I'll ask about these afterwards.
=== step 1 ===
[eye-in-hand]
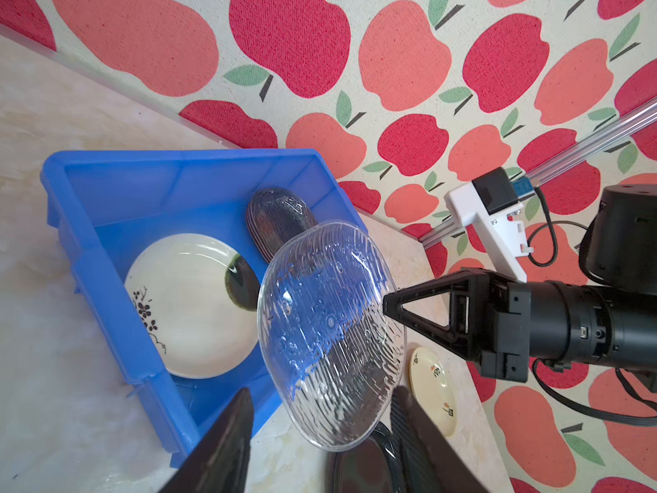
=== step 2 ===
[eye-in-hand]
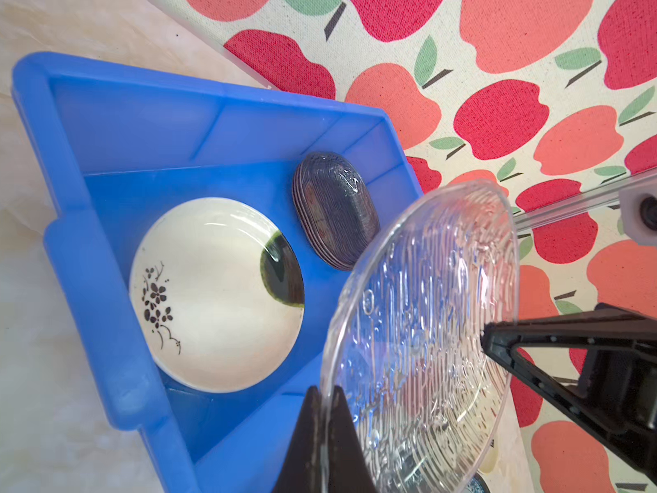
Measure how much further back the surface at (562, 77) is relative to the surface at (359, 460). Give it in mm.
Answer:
371 mm
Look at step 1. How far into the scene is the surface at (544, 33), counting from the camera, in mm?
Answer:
480 mm
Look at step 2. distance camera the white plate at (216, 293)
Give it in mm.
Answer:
237 mm
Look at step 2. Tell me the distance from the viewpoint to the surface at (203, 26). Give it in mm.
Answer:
347 mm
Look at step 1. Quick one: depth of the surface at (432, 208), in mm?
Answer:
839 mm
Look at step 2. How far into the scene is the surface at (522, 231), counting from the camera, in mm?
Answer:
778 mm
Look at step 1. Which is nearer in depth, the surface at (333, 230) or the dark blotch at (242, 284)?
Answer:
the surface at (333, 230)
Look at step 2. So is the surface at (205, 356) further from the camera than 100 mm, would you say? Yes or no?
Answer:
yes
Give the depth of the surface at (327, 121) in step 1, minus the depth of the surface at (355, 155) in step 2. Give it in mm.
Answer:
126 mm
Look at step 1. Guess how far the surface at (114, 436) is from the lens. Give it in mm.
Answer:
225 mm
